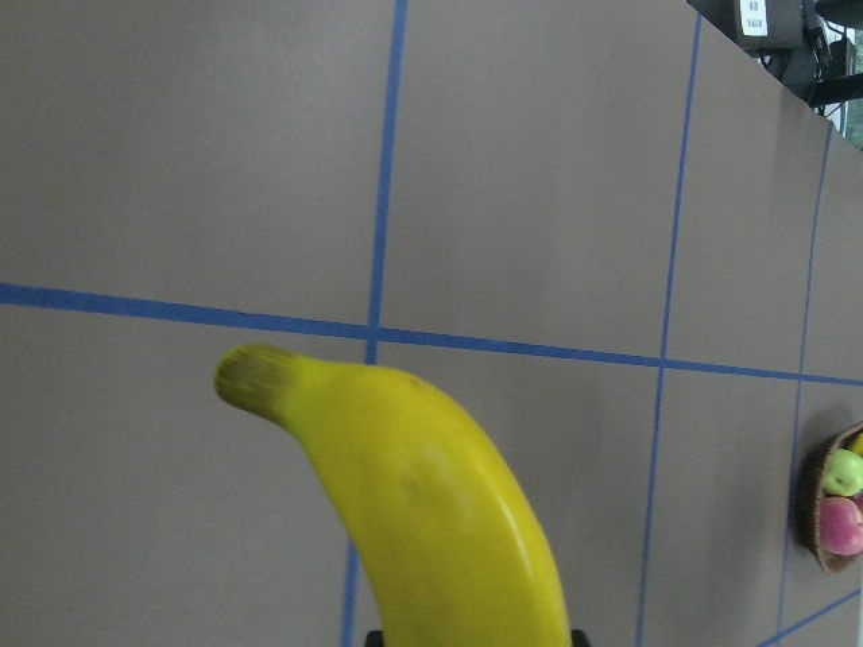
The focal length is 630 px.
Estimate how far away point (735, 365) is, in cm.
81.7
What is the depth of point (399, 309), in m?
0.468
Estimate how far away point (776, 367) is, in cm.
89.8
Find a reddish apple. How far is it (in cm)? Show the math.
Location: (840, 512)
Edge pixels: (841, 498), (841, 554)
Apparent span = 554 - 498 = 56 px
Actual span ≈ 8.2 cm
Distance = focal length * actual span / apparent span = 630 * 8.2 / 56 = 92.2 cm
